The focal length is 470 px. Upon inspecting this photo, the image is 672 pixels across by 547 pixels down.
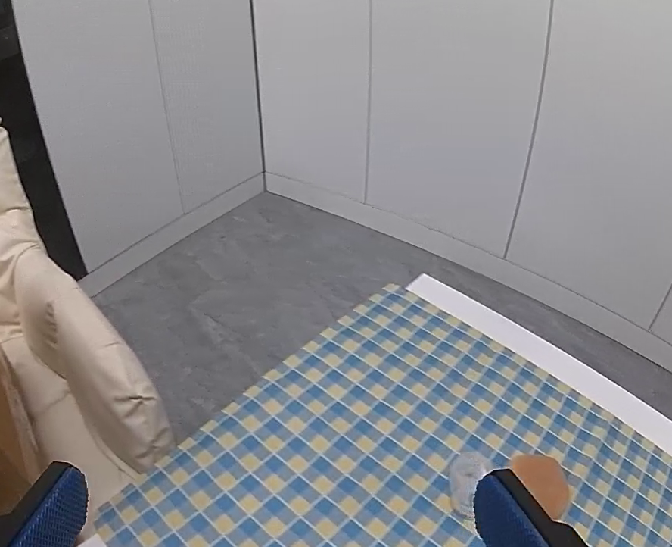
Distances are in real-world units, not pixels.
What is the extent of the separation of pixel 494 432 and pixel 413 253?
1.05m

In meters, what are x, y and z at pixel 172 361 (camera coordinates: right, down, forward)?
(-0.391, 0.208, 1.058)

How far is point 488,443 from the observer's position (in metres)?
0.39

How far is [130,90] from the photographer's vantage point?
3.611 ft

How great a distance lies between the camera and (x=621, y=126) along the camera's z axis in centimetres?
89.8

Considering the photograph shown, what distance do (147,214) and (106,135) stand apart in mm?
300

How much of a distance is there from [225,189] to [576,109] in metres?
1.13

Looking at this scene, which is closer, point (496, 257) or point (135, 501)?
point (135, 501)

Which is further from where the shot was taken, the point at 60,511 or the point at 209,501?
the point at 209,501

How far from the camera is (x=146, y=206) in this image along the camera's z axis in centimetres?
129.8

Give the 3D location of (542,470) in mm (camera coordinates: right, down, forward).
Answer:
(185, 163, 351)

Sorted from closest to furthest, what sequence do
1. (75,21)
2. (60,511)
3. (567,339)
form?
(60,511) < (75,21) < (567,339)

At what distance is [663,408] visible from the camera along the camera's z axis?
97.0 cm

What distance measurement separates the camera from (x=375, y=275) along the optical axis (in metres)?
1.34

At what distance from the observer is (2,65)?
30.26 inches

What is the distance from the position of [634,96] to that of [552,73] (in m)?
0.20

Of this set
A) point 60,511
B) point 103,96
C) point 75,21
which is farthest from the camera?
point 103,96

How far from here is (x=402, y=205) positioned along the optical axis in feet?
4.63

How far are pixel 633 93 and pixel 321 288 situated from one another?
3.162 ft

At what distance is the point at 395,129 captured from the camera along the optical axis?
1290mm

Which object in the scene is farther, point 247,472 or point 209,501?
point 247,472

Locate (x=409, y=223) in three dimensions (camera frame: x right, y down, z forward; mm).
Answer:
(226, -157, 1424)

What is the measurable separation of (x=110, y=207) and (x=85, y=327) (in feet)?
3.04
